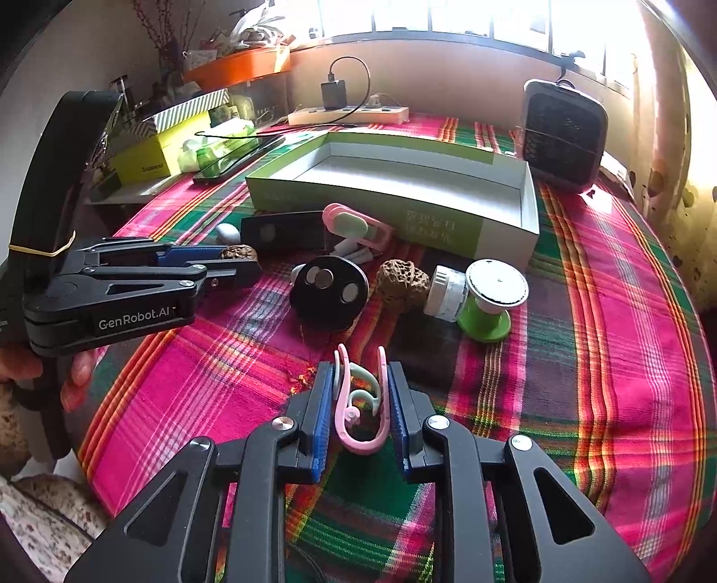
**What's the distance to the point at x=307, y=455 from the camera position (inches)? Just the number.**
2.7

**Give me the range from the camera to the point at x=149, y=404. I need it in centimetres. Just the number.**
12.3

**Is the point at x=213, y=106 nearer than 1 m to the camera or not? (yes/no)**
yes

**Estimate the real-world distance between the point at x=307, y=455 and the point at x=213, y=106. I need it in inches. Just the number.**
25.3

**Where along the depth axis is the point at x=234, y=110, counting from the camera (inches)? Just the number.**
20.2

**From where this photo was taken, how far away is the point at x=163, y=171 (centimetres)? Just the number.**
40.9

